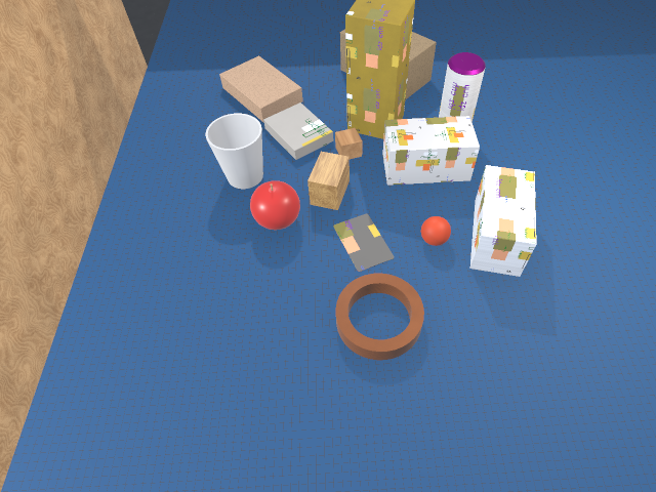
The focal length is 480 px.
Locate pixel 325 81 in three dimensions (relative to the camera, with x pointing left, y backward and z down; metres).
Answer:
(0.004, -0.879, -0.301)

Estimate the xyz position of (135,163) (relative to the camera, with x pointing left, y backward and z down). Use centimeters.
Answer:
(30.2, -77.0, -13.0)

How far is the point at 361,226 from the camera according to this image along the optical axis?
0.674 metres

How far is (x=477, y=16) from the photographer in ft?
3.255

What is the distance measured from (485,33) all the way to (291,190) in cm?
59.5

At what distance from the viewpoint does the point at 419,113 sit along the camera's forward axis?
0.815 m

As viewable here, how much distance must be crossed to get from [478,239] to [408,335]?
153 mm

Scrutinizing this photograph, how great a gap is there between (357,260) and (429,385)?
189mm

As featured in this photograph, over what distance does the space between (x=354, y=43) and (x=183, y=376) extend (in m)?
0.488

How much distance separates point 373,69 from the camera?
2.245 feet

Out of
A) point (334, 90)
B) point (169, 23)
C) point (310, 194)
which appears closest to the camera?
point (310, 194)

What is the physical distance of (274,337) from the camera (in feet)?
1.903

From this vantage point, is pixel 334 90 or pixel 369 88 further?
pixel 334 90

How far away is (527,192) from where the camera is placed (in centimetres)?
60.3

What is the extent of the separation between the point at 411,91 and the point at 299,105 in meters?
0.200

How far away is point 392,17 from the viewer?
62.9 cm

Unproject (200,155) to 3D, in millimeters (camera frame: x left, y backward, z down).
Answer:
(203, -775, -145)

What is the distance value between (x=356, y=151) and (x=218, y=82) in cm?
32.1

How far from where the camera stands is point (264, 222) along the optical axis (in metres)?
0.644

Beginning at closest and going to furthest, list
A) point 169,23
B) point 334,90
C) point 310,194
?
point 310,194 → point 334,90 → point 169,23

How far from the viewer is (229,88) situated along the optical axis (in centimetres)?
85.5

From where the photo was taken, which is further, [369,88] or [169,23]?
[169,23]
